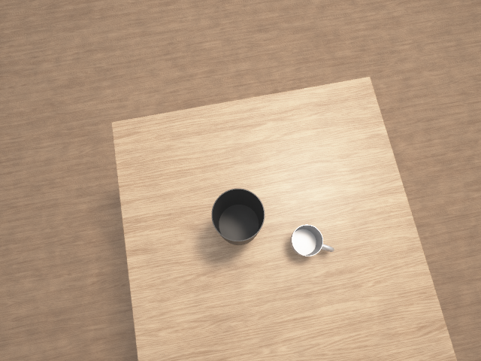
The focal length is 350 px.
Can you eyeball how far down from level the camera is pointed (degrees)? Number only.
76
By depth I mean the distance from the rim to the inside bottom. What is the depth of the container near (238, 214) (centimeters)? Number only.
17.2
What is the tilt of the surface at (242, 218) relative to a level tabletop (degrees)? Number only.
0
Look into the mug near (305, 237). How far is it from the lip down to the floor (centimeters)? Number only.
5.8
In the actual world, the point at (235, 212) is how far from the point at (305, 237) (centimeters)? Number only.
18.6
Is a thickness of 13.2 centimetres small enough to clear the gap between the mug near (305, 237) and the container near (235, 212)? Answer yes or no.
No.
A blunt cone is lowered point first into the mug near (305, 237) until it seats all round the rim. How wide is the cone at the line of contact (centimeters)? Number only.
7.0
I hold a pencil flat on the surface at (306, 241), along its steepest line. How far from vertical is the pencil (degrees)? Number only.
90
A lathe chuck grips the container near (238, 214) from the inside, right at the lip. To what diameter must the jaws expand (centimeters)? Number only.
10.6
